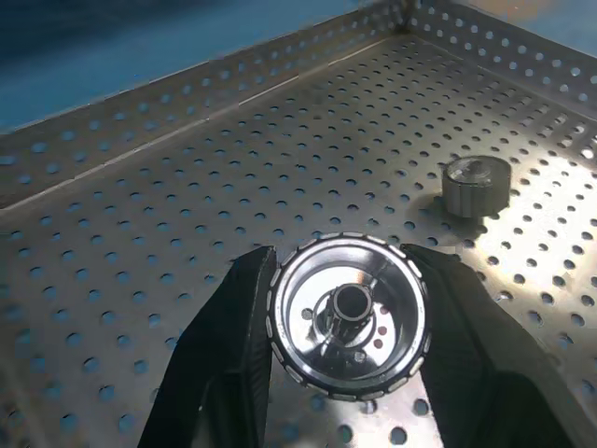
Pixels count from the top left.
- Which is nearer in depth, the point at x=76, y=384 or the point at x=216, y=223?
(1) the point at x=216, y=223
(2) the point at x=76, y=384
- (2)
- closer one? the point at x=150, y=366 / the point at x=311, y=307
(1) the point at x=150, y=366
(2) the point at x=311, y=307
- (2)
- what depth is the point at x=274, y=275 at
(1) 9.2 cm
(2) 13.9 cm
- (1)
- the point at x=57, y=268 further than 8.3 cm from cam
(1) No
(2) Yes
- (2)
